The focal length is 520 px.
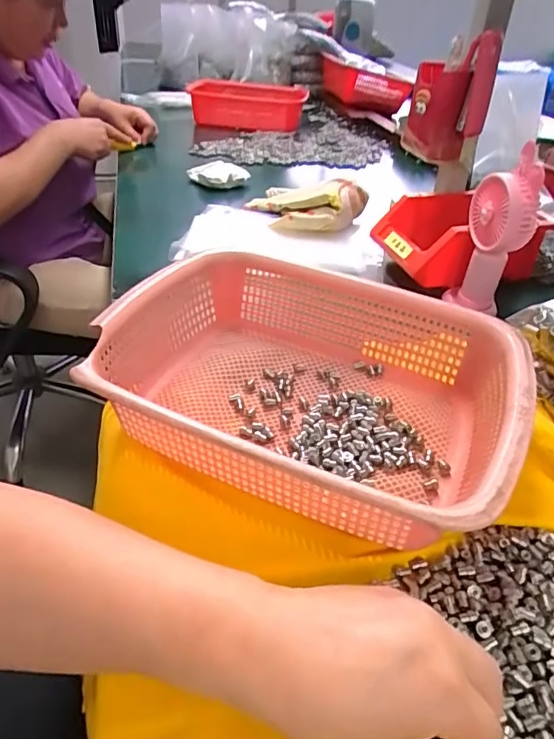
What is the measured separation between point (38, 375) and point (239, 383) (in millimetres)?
1187

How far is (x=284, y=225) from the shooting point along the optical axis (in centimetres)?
69.7

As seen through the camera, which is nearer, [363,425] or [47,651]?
[47,651]

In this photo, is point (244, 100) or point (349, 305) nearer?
point (349, 305)

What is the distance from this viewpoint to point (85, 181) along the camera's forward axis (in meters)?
1.023

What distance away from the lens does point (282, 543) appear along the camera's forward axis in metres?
0.333

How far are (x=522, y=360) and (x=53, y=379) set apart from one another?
1354 millimetres

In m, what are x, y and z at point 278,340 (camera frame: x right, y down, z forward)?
(0.002, -0.027, 0.486)

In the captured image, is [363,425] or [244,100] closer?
[363,425]

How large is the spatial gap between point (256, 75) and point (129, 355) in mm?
1311

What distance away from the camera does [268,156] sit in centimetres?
106.0

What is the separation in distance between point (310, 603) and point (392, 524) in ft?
0.287

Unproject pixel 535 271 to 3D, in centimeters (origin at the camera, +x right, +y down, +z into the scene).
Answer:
(32.0, -12.1, 63.9)

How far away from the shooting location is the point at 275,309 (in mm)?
487

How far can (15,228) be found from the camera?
39.58 inches

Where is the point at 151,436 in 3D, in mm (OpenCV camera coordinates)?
(-86, 46, 354)

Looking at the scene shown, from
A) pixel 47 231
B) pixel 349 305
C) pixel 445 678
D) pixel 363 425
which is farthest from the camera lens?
pixel 47 231

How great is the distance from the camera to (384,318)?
17.61 inches

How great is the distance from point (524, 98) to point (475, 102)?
8.46 inches

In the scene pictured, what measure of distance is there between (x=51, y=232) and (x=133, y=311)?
78.6 centimetres

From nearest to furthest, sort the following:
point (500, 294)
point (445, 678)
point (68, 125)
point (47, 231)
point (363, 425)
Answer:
point (445, 678), point (363, 425), point (500, 294), point (68, 125), point (47, 231)

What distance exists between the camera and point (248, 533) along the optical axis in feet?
1.108

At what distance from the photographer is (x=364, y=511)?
298 mm
